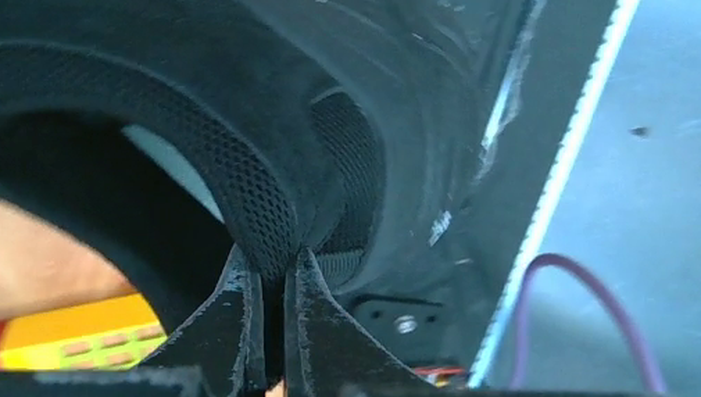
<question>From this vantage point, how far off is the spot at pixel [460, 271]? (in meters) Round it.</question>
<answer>0.41 m from the camera.</answer>
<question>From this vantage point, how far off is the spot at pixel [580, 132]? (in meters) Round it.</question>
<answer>0.39 m from the camera.</answer>
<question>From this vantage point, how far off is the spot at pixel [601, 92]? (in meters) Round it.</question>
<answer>0.39 m from the camera.</answer>
